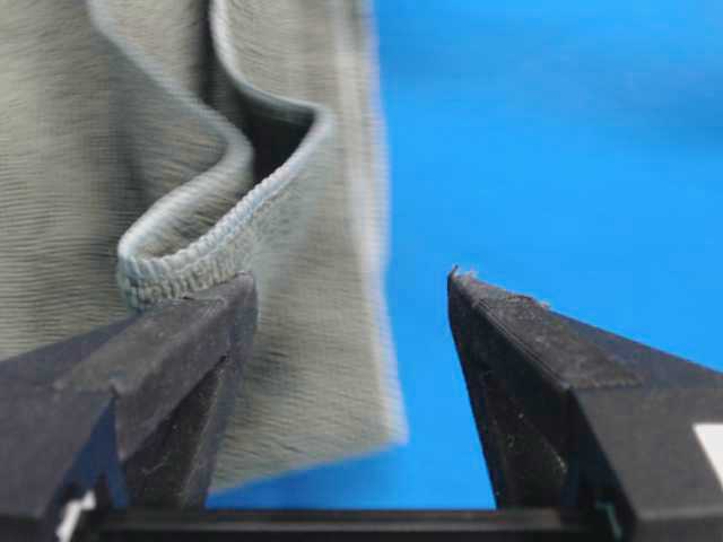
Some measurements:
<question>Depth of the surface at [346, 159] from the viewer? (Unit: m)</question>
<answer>roughly 0.219 metres</answer>
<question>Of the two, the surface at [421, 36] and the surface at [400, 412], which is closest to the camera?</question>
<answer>the surface at [400, 412]</answer>
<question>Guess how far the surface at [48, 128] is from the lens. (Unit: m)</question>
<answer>roughly 0.228 metres</answer>
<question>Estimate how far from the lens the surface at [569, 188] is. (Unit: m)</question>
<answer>roughly 0.259 metres</answer>
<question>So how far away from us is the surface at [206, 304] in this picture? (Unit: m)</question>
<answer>roughly 0.136 metres</answer>
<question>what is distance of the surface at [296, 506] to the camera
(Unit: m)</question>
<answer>roughly 0.207 metres</answer>
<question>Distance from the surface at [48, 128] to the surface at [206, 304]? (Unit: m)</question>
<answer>roughly 0.126 metres</answer>
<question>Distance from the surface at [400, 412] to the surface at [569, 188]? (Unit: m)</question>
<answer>roughly 0.104 metres</answer>
